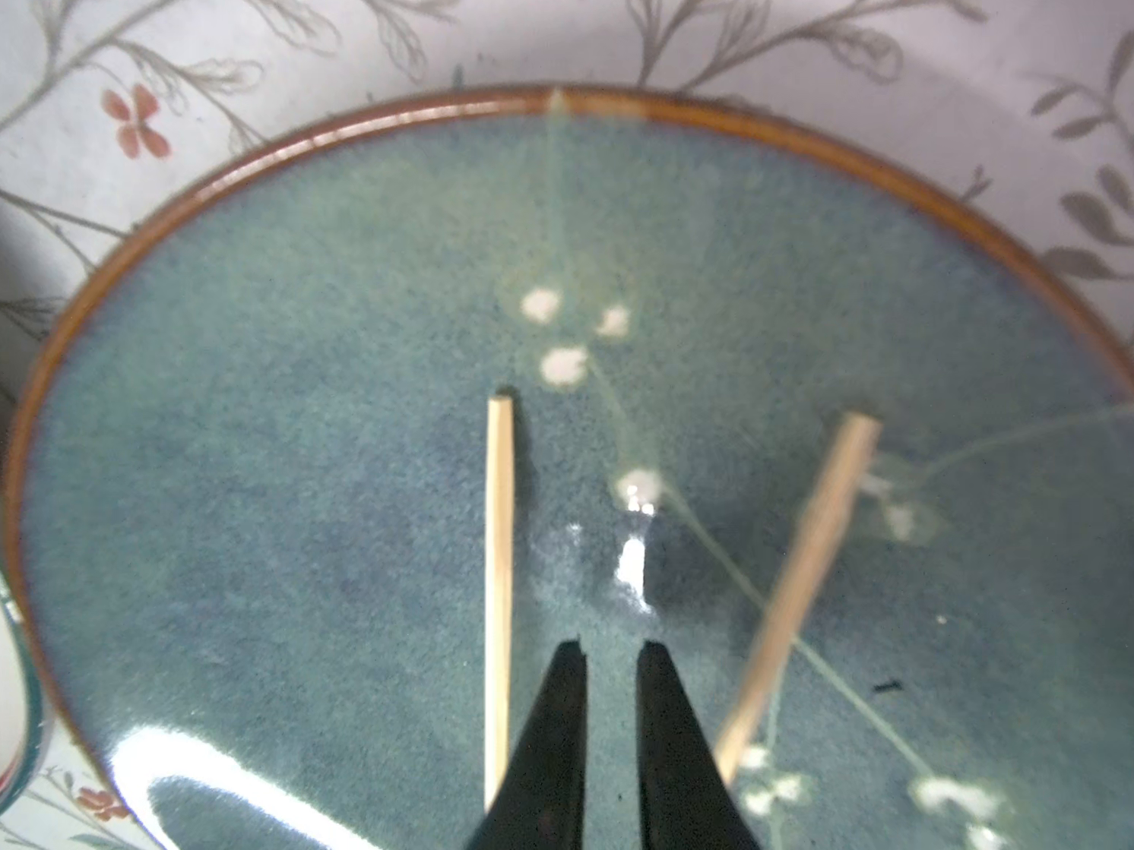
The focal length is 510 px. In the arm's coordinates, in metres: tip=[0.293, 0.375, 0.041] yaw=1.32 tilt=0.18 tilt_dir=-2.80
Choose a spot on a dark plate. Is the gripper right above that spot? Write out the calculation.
Dark plate: at (242, 451)
Spot straight below the gripper: (620, 624)
Error right in the image ≈ -0.068 m
Error up in the image ≈ 0.037 m
Image right, in the arm's axes = (cos(yaw), sin(yaw)) = (cos(1.32), sin(1.32)) = (0.248, 0.969)
Image up, in the arm's axes = (-sin(yaw), cos(yaw)) = (-0.969, 0.248)
Move = error right * image right + error up * image up = -0.068 * (0.248, 0.969) + 0.037 * (-0.969, 0.248) = (-0.053, -0.057) m
Target = tip + move = (0.293, 0.375) + (-0.053, -0.057) = (0.240, 0.318) m
Distance to move = sqrt((-0.053)^2 + (-0.057)^2) = 0.078 m
Lined up (within 0.02 m)? 0.078 >= 0.02, so no
